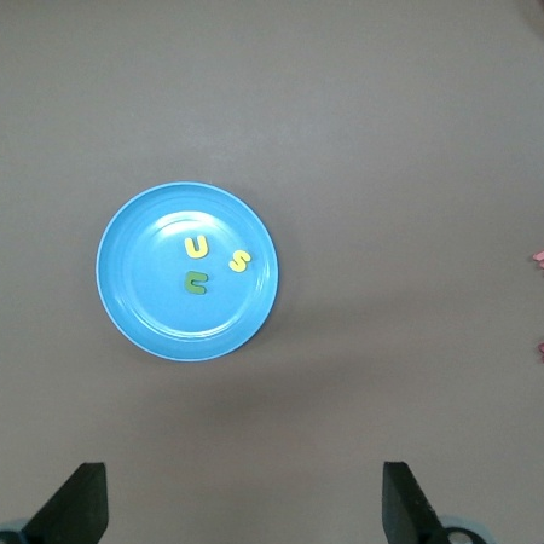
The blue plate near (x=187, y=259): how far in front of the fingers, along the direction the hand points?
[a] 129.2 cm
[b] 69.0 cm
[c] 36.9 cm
[c] 36.9 cm
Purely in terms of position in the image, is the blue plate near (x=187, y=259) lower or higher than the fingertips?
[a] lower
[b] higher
[b] higher
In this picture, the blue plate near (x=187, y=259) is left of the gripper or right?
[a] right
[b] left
[b] left
